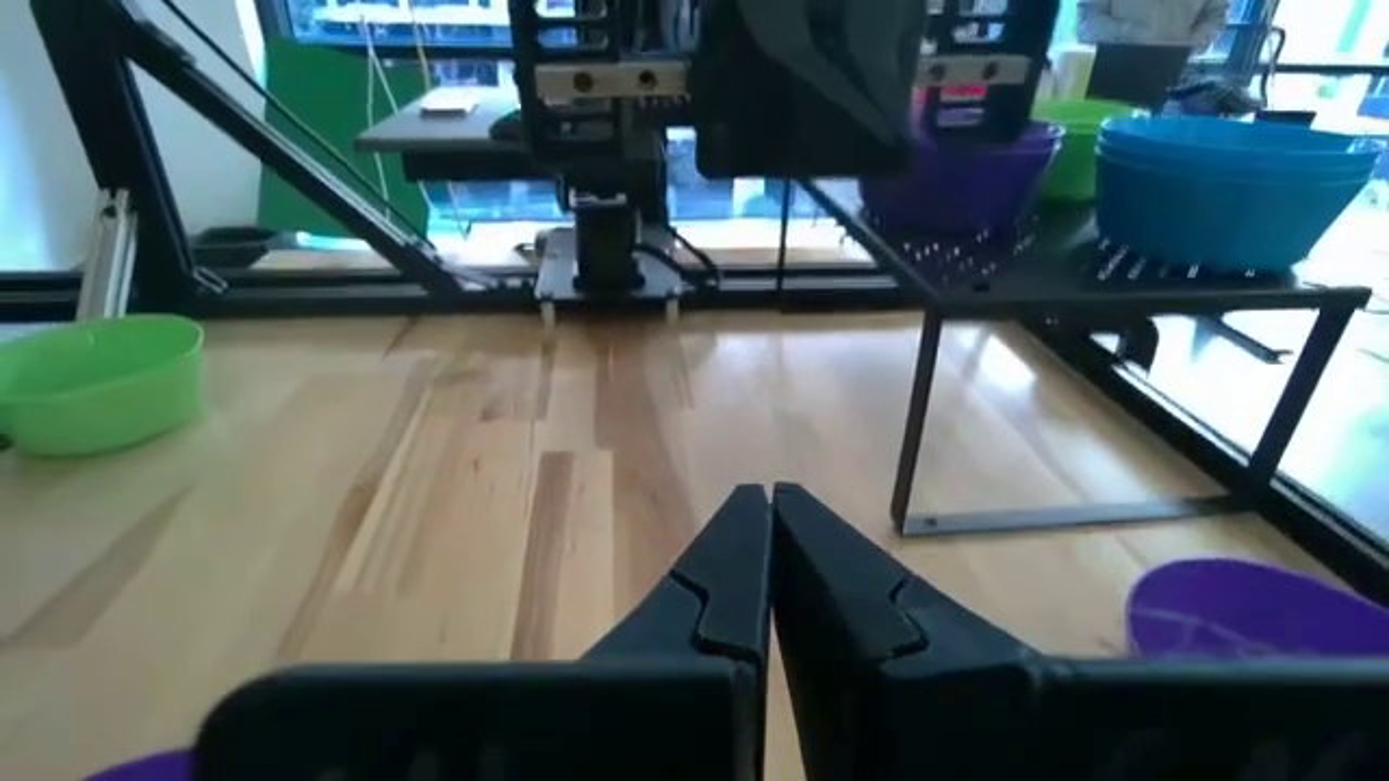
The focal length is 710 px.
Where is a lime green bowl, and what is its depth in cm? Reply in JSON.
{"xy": [1068, 185], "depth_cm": 45.7}
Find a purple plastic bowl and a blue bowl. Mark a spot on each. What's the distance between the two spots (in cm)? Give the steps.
Purple plastic bowl: pixel (966, 187), depth ~ 37.9 cm
Blue bowl: pixel (1231, 224), depth ~ 32.8 cm
Difference in the image plane ~ 11.1 cm
Depth difference = 37.9 - 32.8 = 5.1 cm
Total distance = sqrt(difference in the image plane**2 + depth difference**2) = sqrt(11.1**2 + 5.1**2) = 12.2 cm
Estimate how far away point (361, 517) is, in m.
0.38
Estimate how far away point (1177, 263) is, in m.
0.35
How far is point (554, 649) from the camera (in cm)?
30.3
